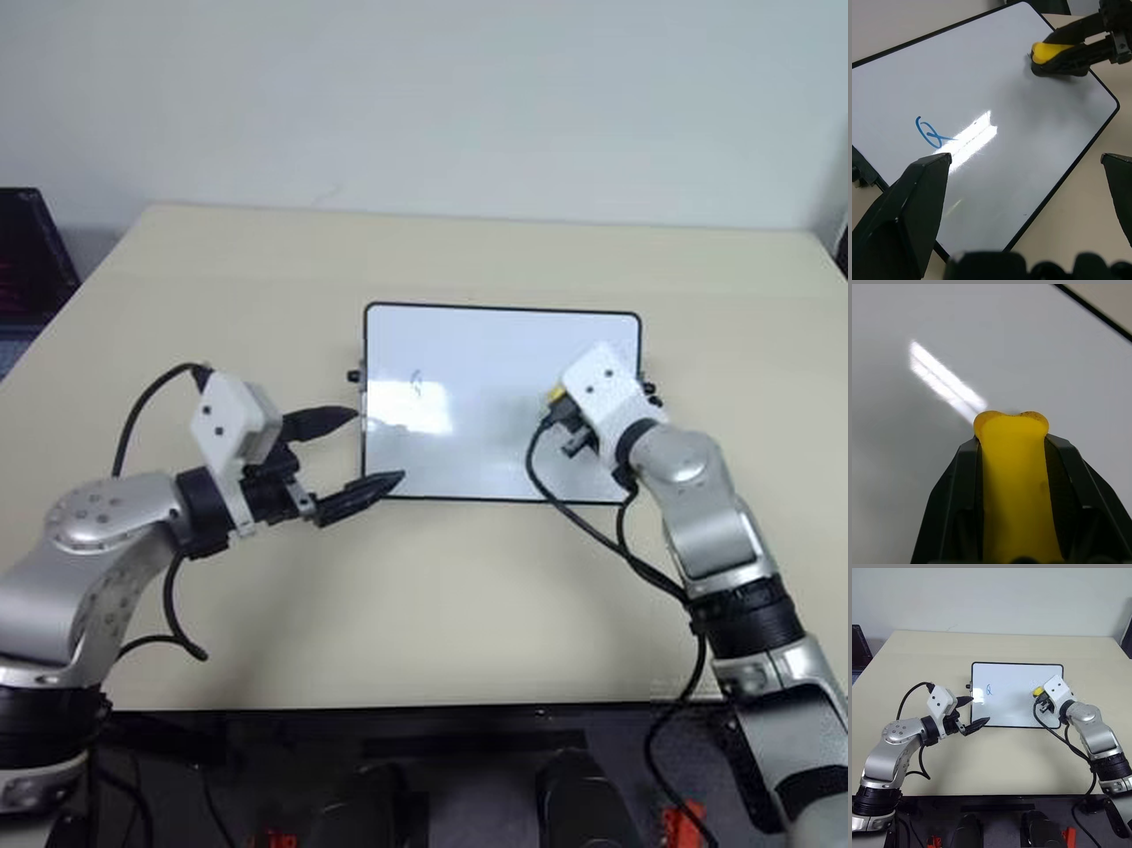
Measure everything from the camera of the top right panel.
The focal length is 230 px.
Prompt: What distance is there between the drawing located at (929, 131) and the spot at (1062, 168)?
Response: Just about 131 millimetres.

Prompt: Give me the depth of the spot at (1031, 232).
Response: Looks like 199 millimetres.

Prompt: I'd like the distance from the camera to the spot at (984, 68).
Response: Maybe 240 millimetres.

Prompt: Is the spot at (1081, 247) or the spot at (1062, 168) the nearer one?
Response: The spot at (1081, 247), it seems.

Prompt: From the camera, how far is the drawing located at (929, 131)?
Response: Looks like 196 millimetres.

